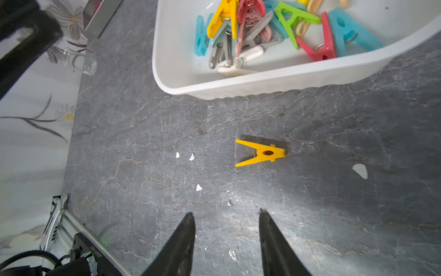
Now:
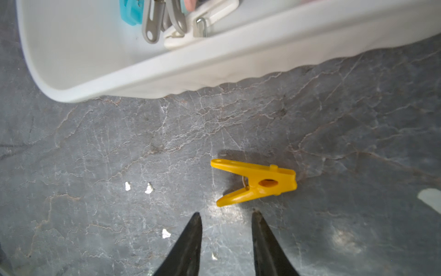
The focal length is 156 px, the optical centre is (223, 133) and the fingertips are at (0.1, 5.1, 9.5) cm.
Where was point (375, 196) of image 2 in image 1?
[329, 167]
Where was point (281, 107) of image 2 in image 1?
[281, 112]
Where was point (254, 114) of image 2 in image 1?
[265, 115]
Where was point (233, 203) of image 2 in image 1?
[246, 165]
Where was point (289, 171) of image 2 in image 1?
[281, 148]
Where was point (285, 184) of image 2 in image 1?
[277, 154]
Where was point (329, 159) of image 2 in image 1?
[306, 144]
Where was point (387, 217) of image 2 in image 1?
[335, 180]
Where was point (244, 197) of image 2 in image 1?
[253, 161]
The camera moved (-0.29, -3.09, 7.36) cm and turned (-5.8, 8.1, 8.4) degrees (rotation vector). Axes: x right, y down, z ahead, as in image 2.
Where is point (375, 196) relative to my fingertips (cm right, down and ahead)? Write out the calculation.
In image 1: (329, 167)
Lens distortion: small
Corrected for the turn = (329, 167) rotated by (5.8, -8.1, -8.4) degrees = (301, 136)
Disparity in x = 301 - 375 = -74 px
Pixels from centre = 301 - 223 = 78 px
Depth = (focal length × move right - pixels from centre × move ahead) / disparity = (156 × (-0.29) - 78 × 7.36) / (-74) = (-45.24 - 574.08) / (-74) = -619.32 / (-74) = 8.4 cm
Right of the camera ≈ 8.2 cm
Down from the camera ≈ 3.1 cm
Offset = (right, down, depth) - fingertips = (8.2, 3.1, 8.4) - (0.1, 5.1, 9.5) = (8.1, -2.0, -1.1) cm
Is that point where the fingertips would close? no
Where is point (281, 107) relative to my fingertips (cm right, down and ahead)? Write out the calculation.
In image 1: (281, 112)
Lens distortion: small
Corrected for the turn = (281, 112) rotated by (5.8, -8.1, -8.4) degrees = (253, 90)
Disparity in x = 253 - 281 = -28 px
Pixels from centre = 253 - 223 = 30 px
Depth = (focal length × move right - pixels from centre × move ahead) / disparity = (156 × (-0.29) - 30 × 7.36) / (-28) = (-45.24 - 220.8) / (-28) = -266.04 / (-28) = 9.5 cm
Right of the camera = (x - centre x) × depth / focal length = (281 - 223) × 9.5 / 156 = 3.5 cm
Down from the camera = (y - centre y) × depth / focal length = (107 - 133) × 9.5 / 156 = -1.6 cm
Offset = (right, down, depth) - fingertips = (3.5, -1.6, 9.5) - (0.1, 5.1, 9.5) = (3.4, -6.7, 0.0) cm
Is that point where the fingertips would close? no
